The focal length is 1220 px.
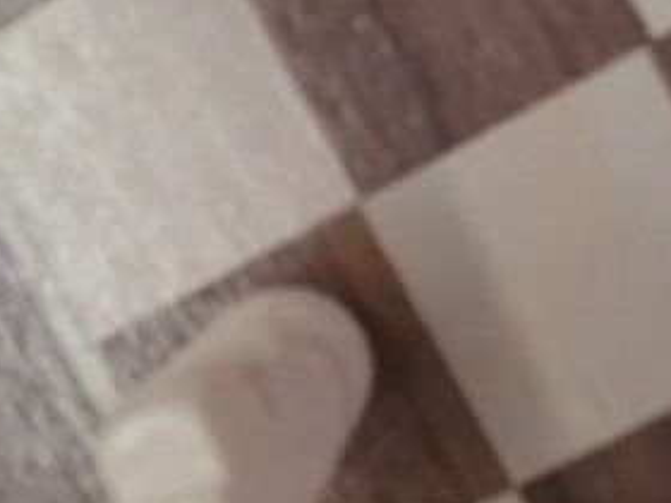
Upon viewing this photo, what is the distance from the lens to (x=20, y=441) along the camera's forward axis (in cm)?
12.1

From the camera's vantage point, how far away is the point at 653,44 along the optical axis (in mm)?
105

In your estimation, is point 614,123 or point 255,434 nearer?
point 255,434

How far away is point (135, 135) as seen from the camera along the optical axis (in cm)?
11.3

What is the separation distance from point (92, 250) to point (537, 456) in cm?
4.6

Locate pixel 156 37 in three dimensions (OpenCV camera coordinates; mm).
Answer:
(-17, -20, 111)

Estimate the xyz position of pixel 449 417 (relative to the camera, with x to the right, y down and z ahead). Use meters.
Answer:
(0.011, 0.016, 0.114)

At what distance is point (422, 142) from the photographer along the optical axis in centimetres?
10.9

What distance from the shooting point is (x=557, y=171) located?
10.8 centimetres

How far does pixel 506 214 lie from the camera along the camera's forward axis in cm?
10.9

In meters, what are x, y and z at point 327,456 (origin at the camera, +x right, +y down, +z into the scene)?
(-0.001, 0.016, 0.096)

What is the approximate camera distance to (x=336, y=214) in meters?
0.112

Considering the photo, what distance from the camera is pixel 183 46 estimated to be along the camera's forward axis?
111mm

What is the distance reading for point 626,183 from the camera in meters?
0.107

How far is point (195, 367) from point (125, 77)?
1.45 inches

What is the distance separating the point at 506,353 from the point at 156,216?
35 millimetres

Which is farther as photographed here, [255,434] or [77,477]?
[77,477]

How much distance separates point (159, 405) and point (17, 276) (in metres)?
0.043
